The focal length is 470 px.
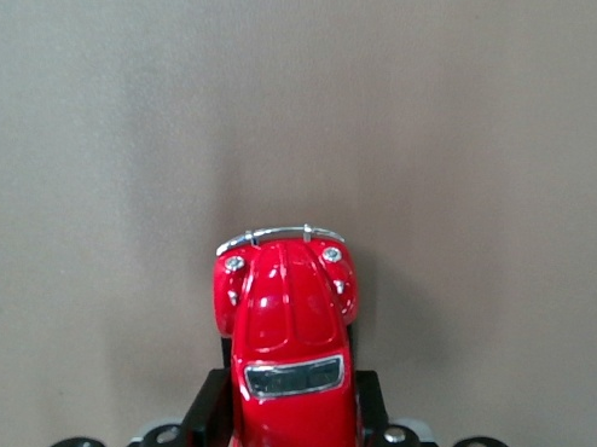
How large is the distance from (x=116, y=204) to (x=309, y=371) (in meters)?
0.08

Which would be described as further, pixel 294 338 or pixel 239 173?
pixel 239 173

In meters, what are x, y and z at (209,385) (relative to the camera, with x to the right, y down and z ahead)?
(-0.028, 0.051, 0.149)

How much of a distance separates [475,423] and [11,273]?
0.18 metres

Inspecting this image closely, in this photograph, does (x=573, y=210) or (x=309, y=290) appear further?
(x=573, y=210)

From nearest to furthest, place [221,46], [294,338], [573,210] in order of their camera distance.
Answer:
[294,338] → [221,46] → [573,210]

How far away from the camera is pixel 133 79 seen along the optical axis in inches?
5.90

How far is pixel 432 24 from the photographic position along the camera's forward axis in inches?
6.13

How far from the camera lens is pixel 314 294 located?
134 mm

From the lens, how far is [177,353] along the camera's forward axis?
0.17 meters

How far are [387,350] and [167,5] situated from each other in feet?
0.46

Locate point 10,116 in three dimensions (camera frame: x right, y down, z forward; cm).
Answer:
(-8.9, -3.3, 14.8)

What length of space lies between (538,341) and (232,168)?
0.439 feet

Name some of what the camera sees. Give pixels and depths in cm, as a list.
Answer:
- toy (287, 370): 13.0 cm

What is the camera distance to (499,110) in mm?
163

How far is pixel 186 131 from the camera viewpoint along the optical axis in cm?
15.4

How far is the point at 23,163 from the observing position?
15.1cm

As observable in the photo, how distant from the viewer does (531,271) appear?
173 millimetres
